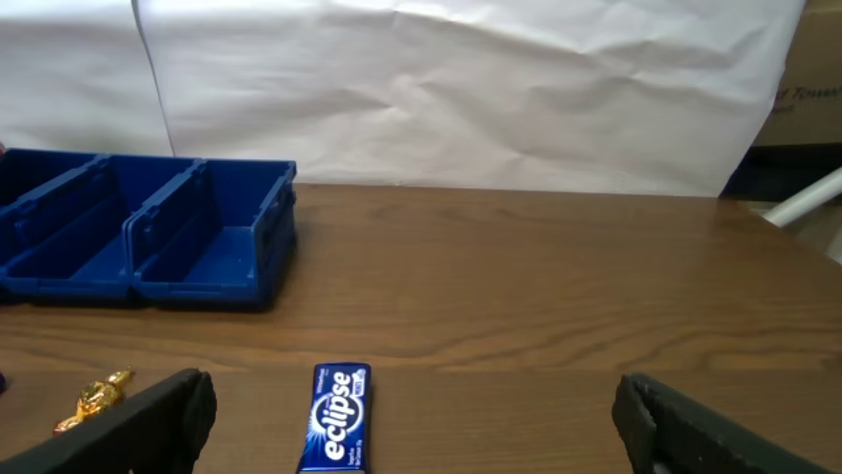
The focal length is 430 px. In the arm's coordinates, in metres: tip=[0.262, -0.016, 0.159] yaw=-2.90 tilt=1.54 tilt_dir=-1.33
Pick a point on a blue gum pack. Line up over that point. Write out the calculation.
Blue gum pack: pixel (334, 418)
Where the gripper would land: below the picture
Error right in the picture: about -0.045 m
Error up in the picture: about 0.099 m
Picture right, in the arm's axes = (cos(yaw), sin(yaw)) = (cos(-2.90), sin(-2.90)) = (-0.971, -0.239)
Picture up, in the arm's axes = (-sin(yaw), cos(yaw)) = (0.239, -0.971)
Move = error right * picture right + error up * picture up = -0.045 * (-0.971, -0.239) + 0.099 * (0.239, -0.971) = (0.067, -0.085) m
Goal = tip + move = (0.262, -0.016) + (0.067, -0.085) = (0.329, -0.101) m
Length of the move = sqrt(0.067^2 + (-0.085)^2) = 0.108 m
Lined up before the move (within 0.02 m)? 0.108 >= 0.02, so no
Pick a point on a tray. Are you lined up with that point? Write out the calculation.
Tray: pixel (146, 244)
Where the gripper would land: below the picture
Error right in the picture: about -0.221 m
Error up in the picture: about 0.225 m
Picture right, in the arm's axes = (cos(yaw), sin(yaw)) = (cos(-2.90), sin(-2.90)) = (-0.971, -0.239)
Picture up, in the arm's axes = (-sin(yaw), cos(yaw)) = (0.239, -0.971)
Move = error right * picture right + error up * picture up = -0.221 * (-0.971, -0.239) + 0.225 * (0.239, -0.971) = (0.268, -0.166) m
Goal = tip + move = (0.262, -0.016) + (0.268, -0.166) = (0.530, -0.182) m
Length of the move = sqrt(0.268^2 + (-0.166)^2) = 0.315 m
Lined up (within 0.02 m)? 0.315 >= 0.02, so no
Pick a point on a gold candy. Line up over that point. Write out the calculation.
Gold candy: pixel (92, 394)
Where the gripper would land: below the picture
Error right in the picture: about -0.204 m
Error up in the picture: about 0.113 m
Picture right, in the arm's axes = (cos(yaw), sin(yaw)) = (cos(-2.90), sin(-2.90)) = (-0.971, -0.239)
Picture up, in the arm's axes = (-sin(yaw), cos(yaw)) = (0.239, -0.971)
Move = error right * picture right + error up * picture up = -0.204 * (-0.971, -0.239) + 0.113 * (0.239, -0.971) = (0.225, -0.061) m
Goal = tip + move = (0.262, -0.016) + (0.225, -0.061) = (0.487, -0.077) m
Length of the move = sqrt(0.225^2 + (-0.061)^2) = 0.233 m
Lined up before the move (within 0.02 m)? 0.233 >= 0.02, so no
